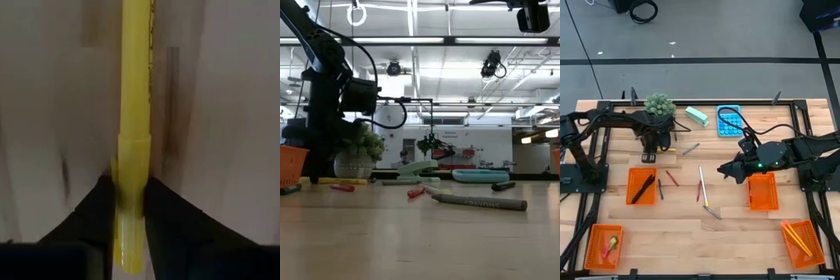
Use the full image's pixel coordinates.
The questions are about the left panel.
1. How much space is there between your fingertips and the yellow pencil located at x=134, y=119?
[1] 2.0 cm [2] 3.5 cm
2
